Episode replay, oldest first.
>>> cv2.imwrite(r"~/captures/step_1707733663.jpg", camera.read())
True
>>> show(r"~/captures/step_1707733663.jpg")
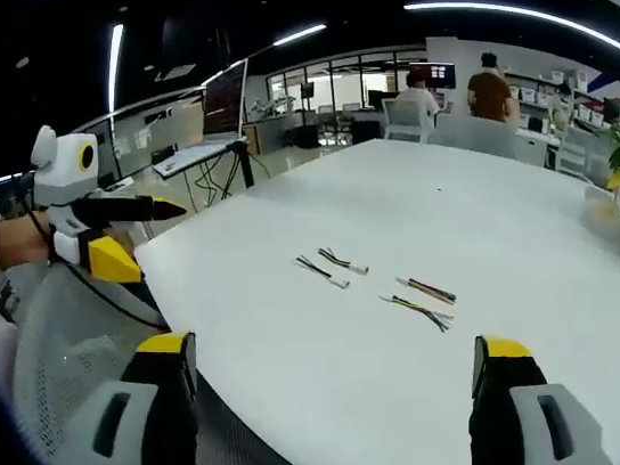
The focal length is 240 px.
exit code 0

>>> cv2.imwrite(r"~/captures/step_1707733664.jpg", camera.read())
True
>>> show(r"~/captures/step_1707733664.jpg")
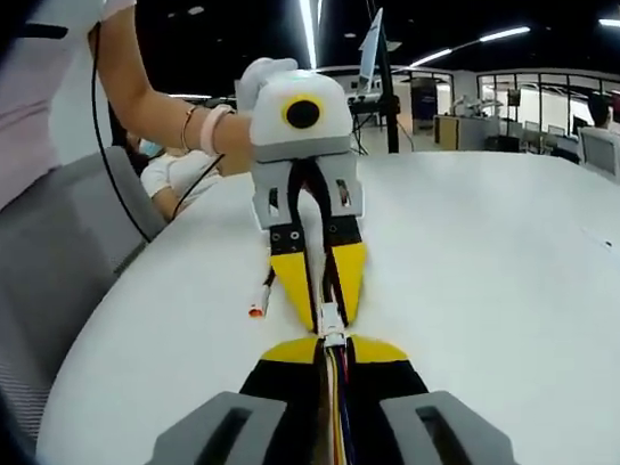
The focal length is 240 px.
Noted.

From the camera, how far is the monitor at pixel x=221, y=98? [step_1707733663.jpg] 679 millimetres
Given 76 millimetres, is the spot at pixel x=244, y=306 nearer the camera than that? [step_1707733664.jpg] no
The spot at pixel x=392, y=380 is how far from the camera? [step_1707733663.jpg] 180 millimetres
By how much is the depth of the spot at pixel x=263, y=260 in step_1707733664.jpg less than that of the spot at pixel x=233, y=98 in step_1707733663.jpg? 410 millimetres
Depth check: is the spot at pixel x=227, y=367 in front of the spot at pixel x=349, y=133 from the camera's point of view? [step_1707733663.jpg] yes
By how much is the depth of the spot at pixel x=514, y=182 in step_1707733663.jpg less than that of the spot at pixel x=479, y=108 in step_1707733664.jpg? 3196 millimetres
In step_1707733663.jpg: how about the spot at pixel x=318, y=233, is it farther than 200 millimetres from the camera yes
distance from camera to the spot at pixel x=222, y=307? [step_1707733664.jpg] 165 millimetres
